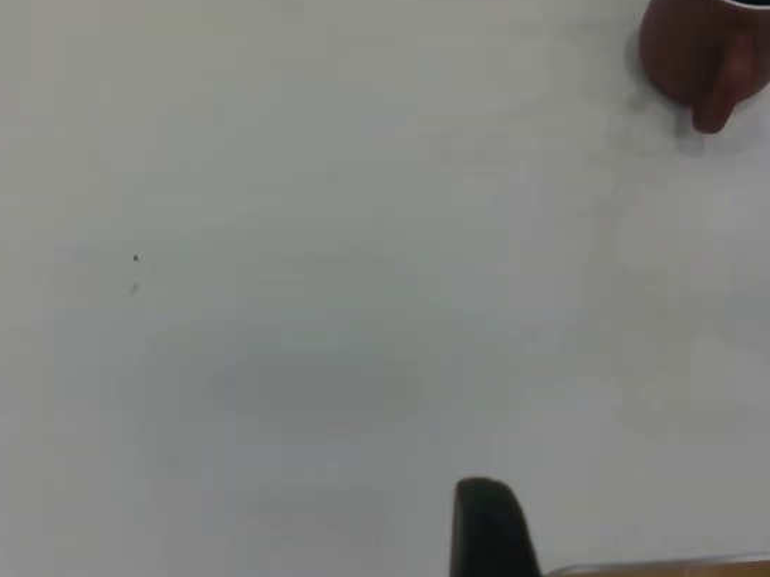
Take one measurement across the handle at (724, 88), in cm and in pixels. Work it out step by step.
Actual span ~ 6.6 cm
Edge pixels: (704, 133), (749, 35)
Span in pixels = sqrt((749 - 704)**2 + (133 - 35)**2) = 108 px
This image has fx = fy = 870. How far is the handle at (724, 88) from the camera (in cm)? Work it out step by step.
Depth = focal length * actual span / span in pixels = 870 * 6.6 / 108 = 53.2 cm
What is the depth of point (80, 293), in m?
0.55
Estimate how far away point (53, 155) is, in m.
0.60
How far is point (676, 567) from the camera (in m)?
0.47
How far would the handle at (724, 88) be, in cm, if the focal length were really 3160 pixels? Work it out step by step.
Depth = focal length * actual span / span in pixels = 3160 * 6.6 / 108 = 193.1 cm
